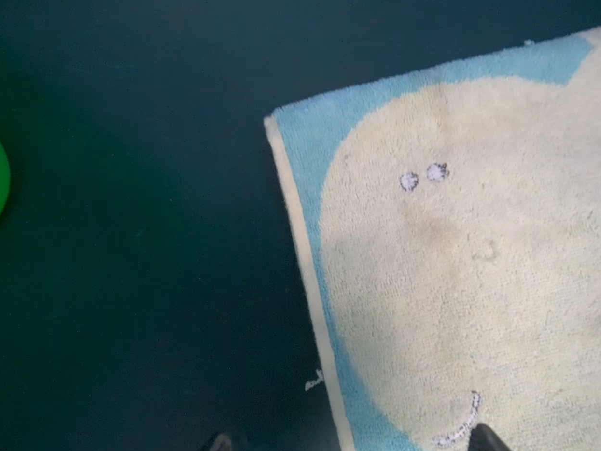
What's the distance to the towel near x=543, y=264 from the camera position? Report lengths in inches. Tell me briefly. The camera is 5.4 in from the towel near x=543, y=264.
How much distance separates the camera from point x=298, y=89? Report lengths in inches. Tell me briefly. 7.0 in from the camera.
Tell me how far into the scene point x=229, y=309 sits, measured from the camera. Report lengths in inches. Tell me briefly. Roughly 6.3 in.
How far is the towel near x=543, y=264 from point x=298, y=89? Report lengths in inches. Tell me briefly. About 5.8 in apart.
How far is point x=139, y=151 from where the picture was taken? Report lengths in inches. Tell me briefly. I'd say 7.2 in.
